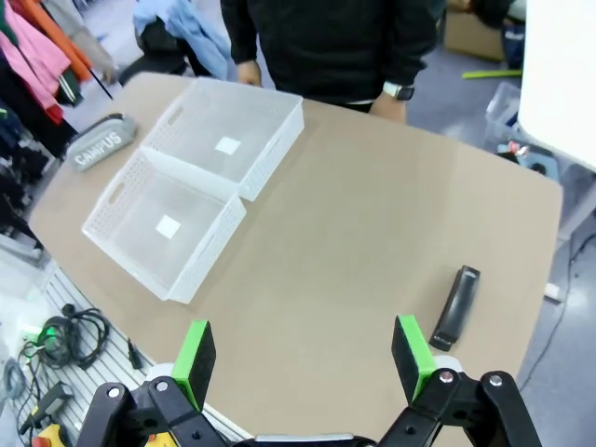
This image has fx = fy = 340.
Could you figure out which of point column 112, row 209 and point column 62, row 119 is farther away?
Point column 62, row 119.
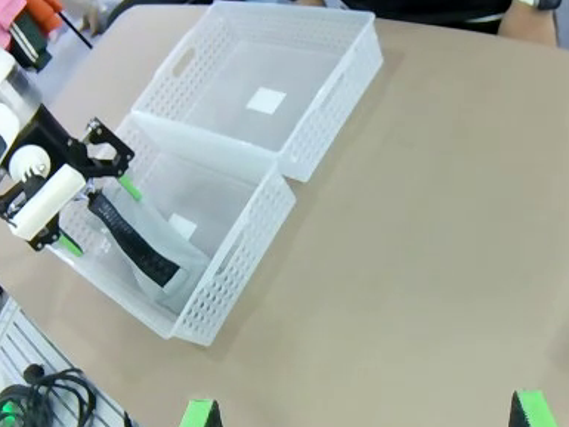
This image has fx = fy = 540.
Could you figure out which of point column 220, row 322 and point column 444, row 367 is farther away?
Point column 220, row 322.
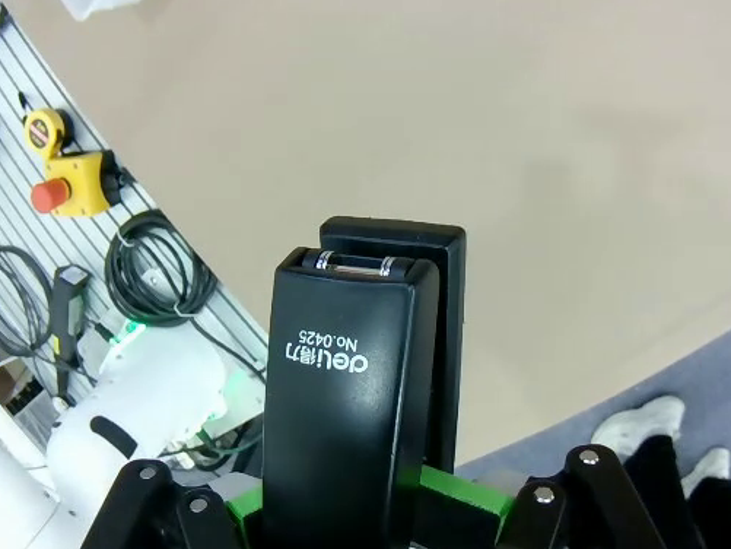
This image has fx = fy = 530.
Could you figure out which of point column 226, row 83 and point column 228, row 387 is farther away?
Point column 228, row 387.
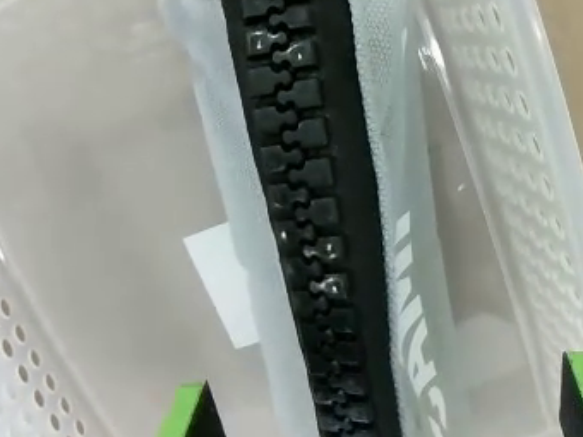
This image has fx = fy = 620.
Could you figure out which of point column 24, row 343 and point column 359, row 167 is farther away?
Point column 24, row 343.
